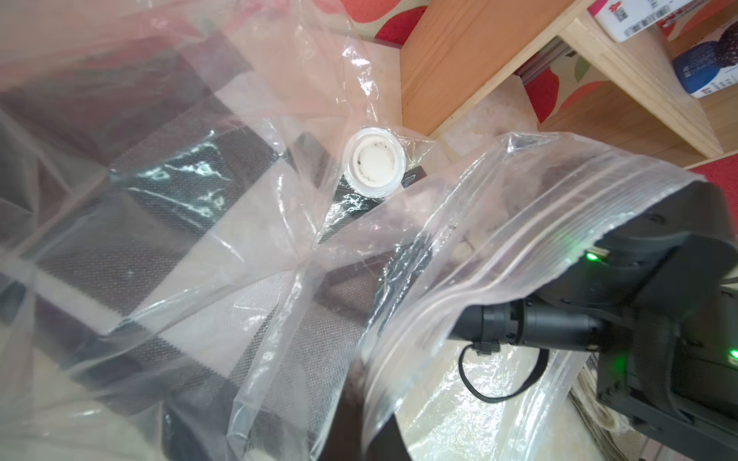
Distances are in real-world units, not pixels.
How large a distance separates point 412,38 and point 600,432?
0.63 m

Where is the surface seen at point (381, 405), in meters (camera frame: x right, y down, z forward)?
(0.005, 0.046, 0.070)

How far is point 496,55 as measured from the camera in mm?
249

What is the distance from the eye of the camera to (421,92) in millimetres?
358

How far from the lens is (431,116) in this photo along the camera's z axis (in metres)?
0.33

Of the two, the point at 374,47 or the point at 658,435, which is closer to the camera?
the point at 658,435

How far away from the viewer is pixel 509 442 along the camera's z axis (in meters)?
0.32

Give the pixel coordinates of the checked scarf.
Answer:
(180,179)

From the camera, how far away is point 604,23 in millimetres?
220

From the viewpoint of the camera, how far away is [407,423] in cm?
26.8

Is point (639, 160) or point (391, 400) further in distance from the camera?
point (639, 160)

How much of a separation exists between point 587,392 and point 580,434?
8.4 centimetres

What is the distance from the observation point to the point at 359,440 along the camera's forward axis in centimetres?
6.1

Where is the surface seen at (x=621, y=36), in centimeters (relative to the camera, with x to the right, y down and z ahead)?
(22.4, -15.6, 22.5)

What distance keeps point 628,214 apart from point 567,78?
709mm

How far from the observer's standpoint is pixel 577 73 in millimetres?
582

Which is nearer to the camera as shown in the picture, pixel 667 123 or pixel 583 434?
pixel 667 123

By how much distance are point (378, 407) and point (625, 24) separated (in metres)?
0.33
